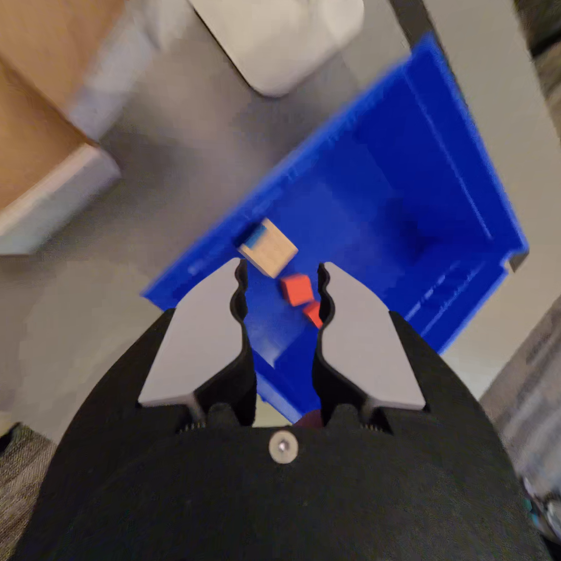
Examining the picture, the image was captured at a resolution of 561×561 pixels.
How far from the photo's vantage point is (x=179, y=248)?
24.3 centimetres

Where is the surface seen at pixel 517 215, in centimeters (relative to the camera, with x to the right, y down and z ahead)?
(37.5, -10.2, 37.6)

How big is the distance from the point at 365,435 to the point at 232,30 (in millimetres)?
332

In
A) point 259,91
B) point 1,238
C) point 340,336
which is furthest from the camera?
point 259,91

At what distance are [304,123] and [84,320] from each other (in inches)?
11.76

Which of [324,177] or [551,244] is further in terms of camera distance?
[551,244]

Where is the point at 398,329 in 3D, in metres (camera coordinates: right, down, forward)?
(0.041, 0.017, 0.083)

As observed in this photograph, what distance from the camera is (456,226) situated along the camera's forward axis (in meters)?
0.275

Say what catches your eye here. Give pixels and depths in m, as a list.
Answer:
- wooden block [269, 251]: 0.227 m
- blue bin [399, 212]: 0.310 m
- box [33, 120]: 0.199 m

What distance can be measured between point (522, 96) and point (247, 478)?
566mm

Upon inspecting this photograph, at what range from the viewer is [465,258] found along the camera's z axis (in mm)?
277

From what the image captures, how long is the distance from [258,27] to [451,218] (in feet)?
0.924

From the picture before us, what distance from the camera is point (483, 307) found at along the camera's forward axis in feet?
1.231

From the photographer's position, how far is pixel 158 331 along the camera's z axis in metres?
0.081

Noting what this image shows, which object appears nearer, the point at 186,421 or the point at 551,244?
the point at 186,421

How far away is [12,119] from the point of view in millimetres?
195

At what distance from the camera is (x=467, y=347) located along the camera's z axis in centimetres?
37.4

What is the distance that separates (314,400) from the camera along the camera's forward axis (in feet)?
0.797
